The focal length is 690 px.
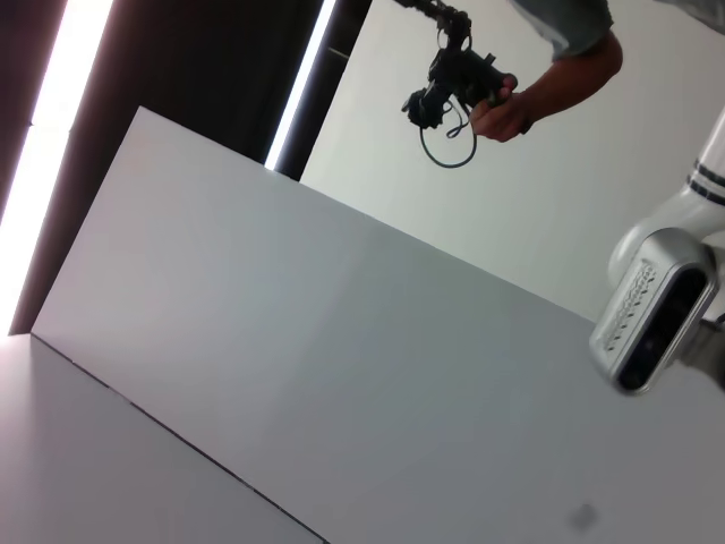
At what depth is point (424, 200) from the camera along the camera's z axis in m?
2.20

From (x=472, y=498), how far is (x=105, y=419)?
0.47 meters

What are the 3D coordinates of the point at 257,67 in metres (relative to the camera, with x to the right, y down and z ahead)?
(-0.447, -0.957, 3.189)

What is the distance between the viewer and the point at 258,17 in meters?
3.08

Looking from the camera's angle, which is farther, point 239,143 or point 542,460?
point 239,143

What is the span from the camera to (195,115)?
3092 millimetres

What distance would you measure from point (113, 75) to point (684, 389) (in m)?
2.58

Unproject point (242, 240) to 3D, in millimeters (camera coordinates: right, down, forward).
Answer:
(-151, -46, 928)

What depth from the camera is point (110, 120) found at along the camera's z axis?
9.304 ft

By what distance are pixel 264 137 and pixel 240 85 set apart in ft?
1.00

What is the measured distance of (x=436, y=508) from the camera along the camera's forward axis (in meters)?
0.81

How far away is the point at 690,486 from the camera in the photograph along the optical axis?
2.386 ft

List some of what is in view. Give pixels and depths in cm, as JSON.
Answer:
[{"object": "wall panel", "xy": [341, 341], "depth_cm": 86.8}]

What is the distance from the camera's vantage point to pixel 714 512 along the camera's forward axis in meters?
0.72

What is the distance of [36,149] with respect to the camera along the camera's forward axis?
224.6 cm

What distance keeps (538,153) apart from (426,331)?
1.36 meters

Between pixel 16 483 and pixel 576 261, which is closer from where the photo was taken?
pixel 16 483

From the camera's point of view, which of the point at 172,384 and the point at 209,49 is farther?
the point at 209,49
